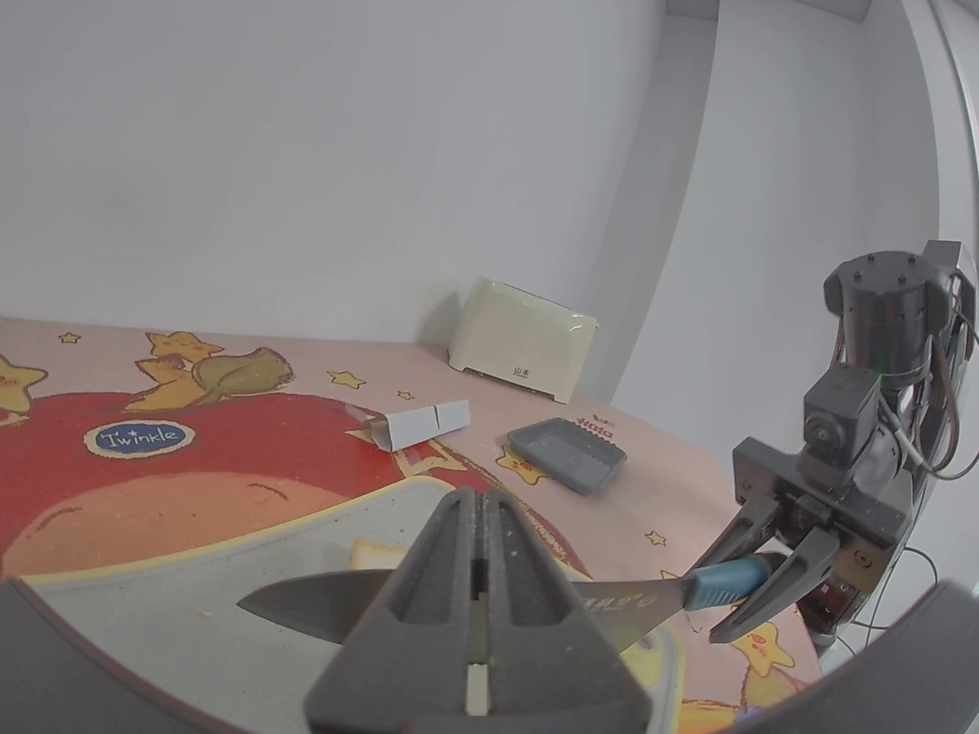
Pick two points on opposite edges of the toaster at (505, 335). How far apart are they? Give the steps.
Real size ≈ 23.5 cm
Endpoints: (459, 319), (583, 363)
Size in the image = √((583 − 459)² + (363 − 319)²) = 132 px
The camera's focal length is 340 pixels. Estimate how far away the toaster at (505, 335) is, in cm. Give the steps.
Distance = focal length × real size ÷ size in the image = 340 × 23.5 ÷ 132 = 60.5 cm
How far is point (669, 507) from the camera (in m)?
0.316
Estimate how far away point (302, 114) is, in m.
0.314
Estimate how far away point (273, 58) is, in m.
0.259
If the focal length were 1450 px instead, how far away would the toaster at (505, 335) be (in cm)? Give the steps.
Distance = focal length × real size ÷ size in the image = 1450 × 23.5 ÷ 132 = 258.1 cm
